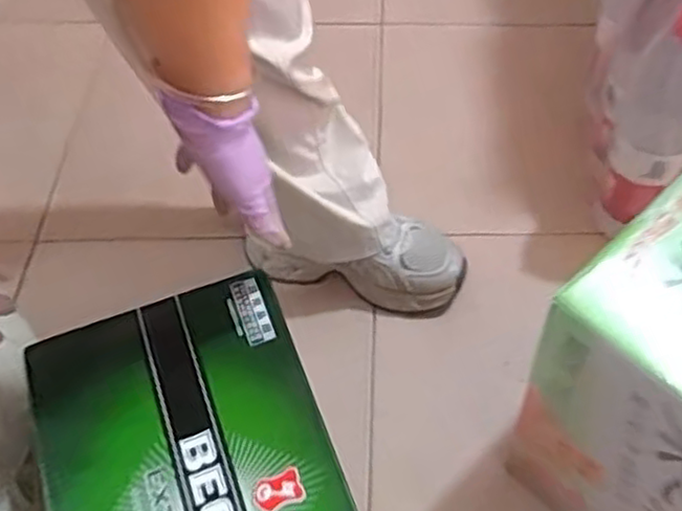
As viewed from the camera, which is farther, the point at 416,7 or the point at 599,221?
the point at 416,7

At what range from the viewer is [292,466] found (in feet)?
1.751

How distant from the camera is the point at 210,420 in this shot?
0.565m

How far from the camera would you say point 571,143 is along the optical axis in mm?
926

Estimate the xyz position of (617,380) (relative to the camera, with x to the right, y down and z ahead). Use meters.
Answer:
(0.174, 0.079, 0.416)

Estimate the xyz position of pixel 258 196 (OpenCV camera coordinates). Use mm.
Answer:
(-54, -40, 507)

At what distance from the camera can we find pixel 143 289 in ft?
2.862

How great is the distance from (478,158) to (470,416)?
395 millimetres

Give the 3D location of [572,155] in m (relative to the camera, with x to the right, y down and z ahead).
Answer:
(0.316, -0.137, 0.922)

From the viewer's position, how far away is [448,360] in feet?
2.626

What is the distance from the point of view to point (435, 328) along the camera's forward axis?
81.5 cm

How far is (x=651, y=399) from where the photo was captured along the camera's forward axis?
0.401m

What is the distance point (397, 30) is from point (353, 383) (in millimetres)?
575

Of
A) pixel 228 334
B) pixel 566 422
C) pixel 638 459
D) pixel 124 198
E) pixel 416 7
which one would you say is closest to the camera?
pixel 638 459

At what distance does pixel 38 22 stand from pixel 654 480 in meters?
1.054

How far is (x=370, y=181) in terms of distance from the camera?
0.737 meters

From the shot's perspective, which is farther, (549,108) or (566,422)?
(549,108)

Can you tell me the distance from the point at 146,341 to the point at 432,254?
0.310 m

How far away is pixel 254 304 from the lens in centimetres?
61.9

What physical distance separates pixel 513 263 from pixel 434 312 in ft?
0.399

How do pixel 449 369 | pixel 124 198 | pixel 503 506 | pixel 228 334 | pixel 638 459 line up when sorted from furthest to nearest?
1. pixel 124 198
2. pixel 449 369
3. pixel 503 506
4. pixel 228 334
5. pixel 638 459

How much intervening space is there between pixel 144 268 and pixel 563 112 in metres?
0.580

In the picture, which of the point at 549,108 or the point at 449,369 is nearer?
the point at 449,369
